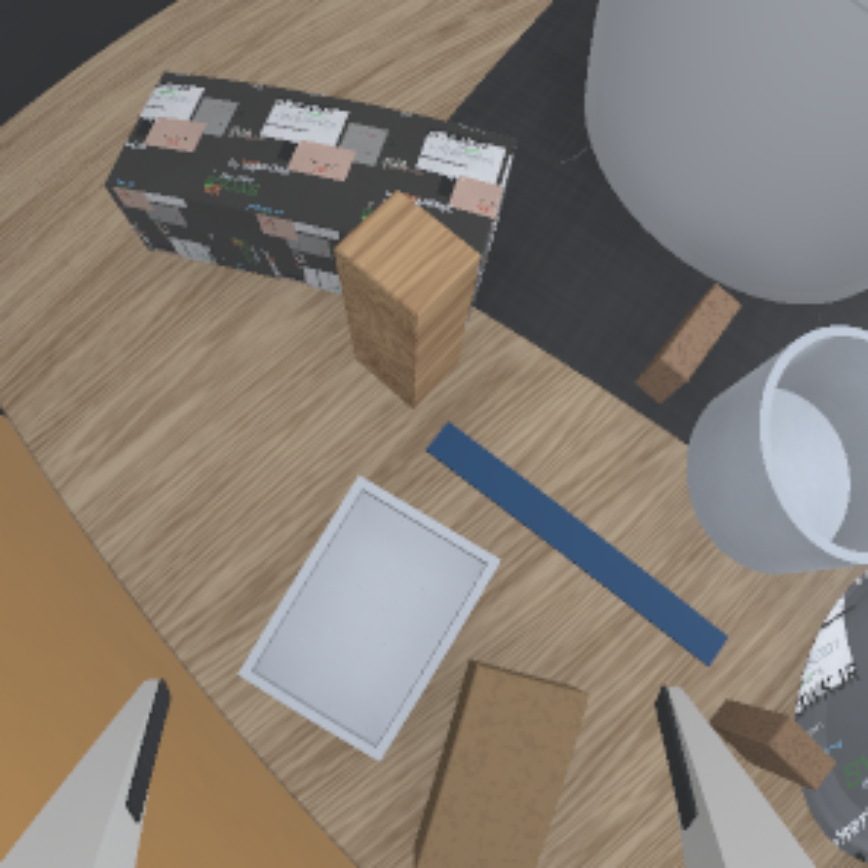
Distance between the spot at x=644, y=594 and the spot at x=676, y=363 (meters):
0.10m
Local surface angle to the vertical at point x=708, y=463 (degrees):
0 deg
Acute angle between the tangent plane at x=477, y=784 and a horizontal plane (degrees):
0 deg
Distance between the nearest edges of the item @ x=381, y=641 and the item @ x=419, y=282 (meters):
0.04m
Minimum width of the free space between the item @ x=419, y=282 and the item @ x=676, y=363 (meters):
0.09m
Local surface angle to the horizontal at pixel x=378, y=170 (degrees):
0 deg
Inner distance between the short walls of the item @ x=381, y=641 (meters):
0.09m
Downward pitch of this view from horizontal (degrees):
77 deg
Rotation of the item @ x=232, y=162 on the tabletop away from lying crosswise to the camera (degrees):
16 deg
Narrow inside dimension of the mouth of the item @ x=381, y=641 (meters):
0.06m
